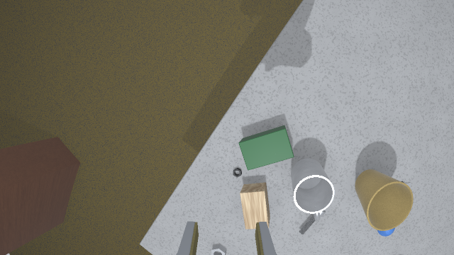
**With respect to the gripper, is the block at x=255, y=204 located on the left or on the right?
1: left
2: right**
2

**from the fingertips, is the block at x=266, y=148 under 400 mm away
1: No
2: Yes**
2

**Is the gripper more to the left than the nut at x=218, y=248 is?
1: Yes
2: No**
2

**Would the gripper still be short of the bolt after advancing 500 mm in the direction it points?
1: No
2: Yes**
1

